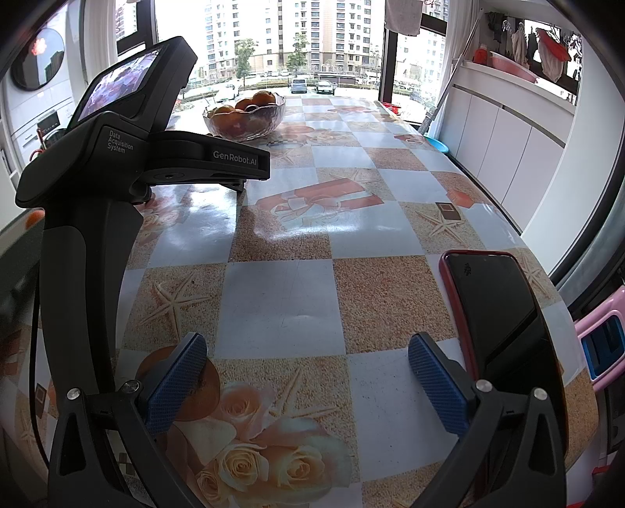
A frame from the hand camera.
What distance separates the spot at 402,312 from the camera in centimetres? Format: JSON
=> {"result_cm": 12.6}
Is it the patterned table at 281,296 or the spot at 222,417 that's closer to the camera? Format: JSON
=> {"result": "spot at 222,417"}
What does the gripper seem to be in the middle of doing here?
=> Possibly reaching for the phone
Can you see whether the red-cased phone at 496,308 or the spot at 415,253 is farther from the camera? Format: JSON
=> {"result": "spot at 415,253"}
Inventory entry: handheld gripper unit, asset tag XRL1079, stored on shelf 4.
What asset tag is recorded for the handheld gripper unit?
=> XRL1079
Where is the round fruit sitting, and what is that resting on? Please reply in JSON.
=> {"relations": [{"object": "round fruit", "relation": "in", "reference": "clear bowl"}, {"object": "clear bowl", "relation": "on", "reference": "table"}]}
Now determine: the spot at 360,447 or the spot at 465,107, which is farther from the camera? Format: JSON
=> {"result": "spot at 465,107"}
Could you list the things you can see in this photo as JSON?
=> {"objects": ["gripper", "phone", "table", "bowl", "round fruit", "windows", "apartment buildings", "cars", "trees", "white cabinets", "hanging laundry"]}
